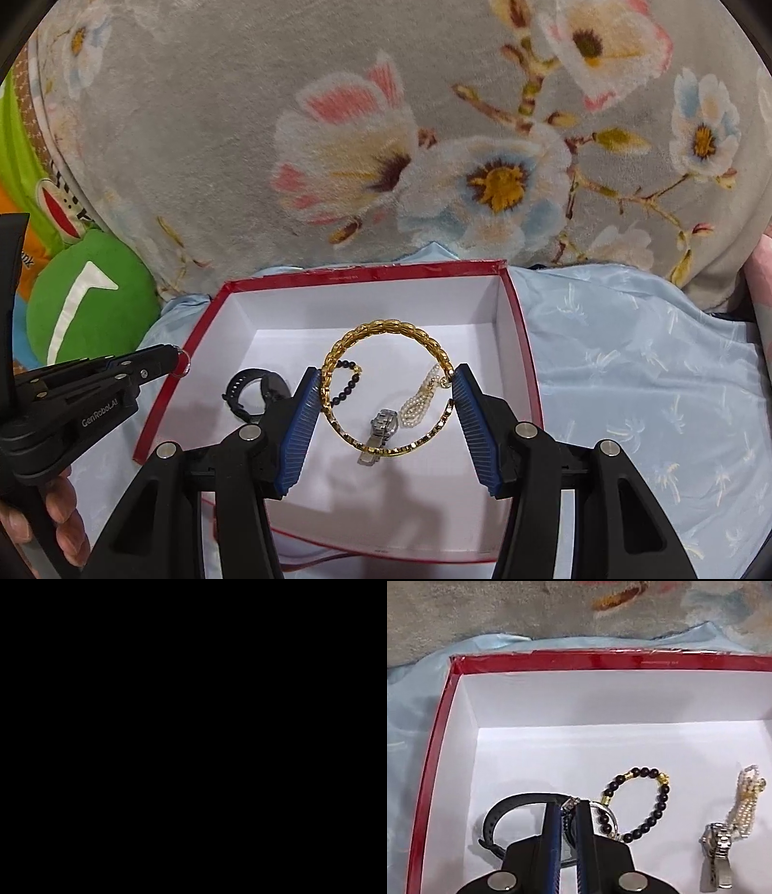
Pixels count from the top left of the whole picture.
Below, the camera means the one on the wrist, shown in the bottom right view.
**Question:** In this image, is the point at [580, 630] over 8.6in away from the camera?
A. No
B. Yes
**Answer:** B. Yes

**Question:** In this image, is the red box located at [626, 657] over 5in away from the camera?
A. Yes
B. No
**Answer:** A. Yes

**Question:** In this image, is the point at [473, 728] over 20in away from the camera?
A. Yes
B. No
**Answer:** B. No

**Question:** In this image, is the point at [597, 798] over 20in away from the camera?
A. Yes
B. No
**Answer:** B. No

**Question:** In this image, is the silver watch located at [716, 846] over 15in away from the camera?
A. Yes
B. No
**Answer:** B. No

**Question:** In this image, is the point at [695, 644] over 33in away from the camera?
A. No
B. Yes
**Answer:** A. No

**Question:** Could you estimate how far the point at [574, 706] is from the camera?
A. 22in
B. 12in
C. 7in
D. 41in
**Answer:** B. 12in

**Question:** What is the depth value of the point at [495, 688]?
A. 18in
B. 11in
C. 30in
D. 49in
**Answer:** B. 11in

